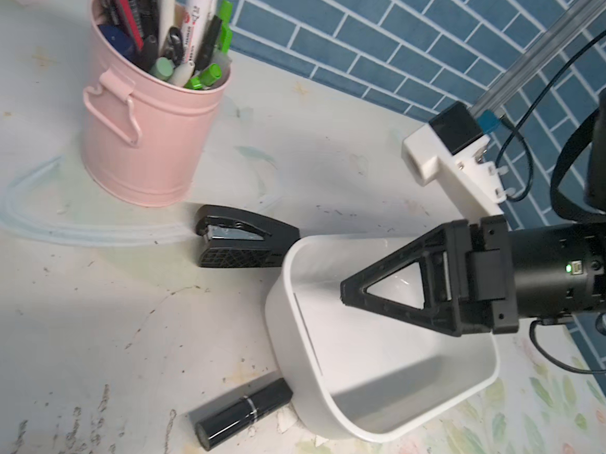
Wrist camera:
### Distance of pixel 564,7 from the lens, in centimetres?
69.5 centimetres

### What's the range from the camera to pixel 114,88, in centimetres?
23.7 centimetres

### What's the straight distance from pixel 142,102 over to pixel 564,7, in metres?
0.790 metres

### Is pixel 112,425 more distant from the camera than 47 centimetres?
No

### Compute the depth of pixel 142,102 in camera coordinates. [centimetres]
24.4 centimetres

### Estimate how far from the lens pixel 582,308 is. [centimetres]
20.6 centimetres

